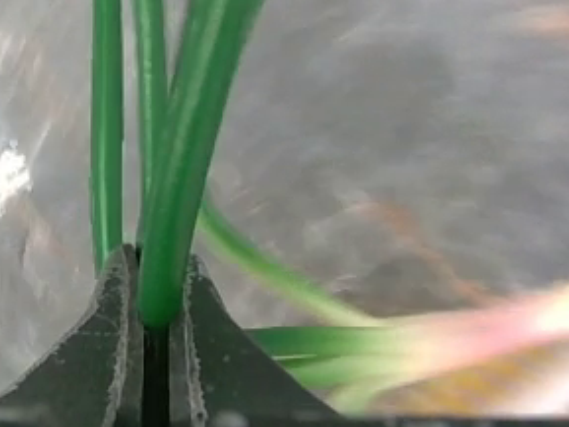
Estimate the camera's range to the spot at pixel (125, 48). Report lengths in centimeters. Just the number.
26.8

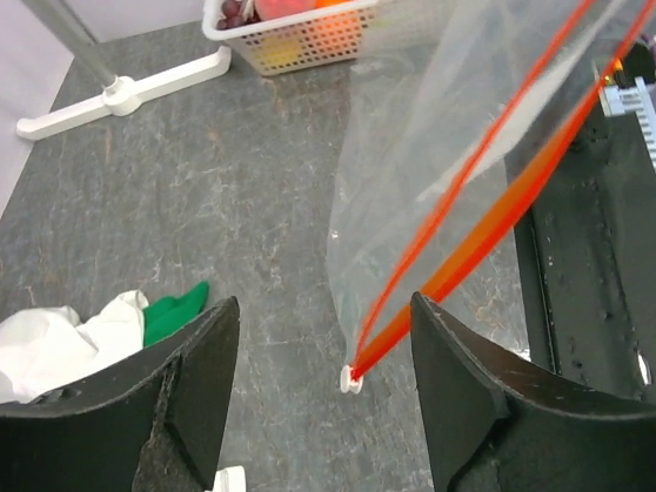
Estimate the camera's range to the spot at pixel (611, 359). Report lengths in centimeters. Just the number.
37.3

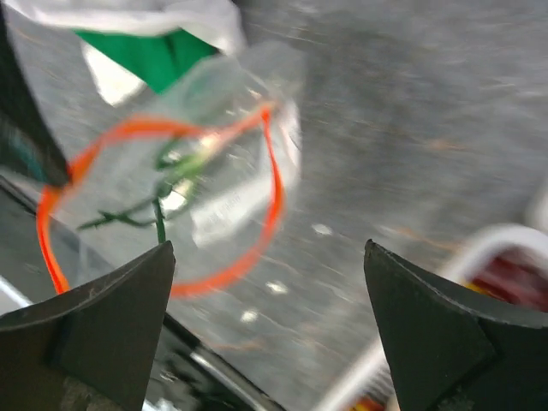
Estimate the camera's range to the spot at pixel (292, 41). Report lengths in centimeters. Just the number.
36.9

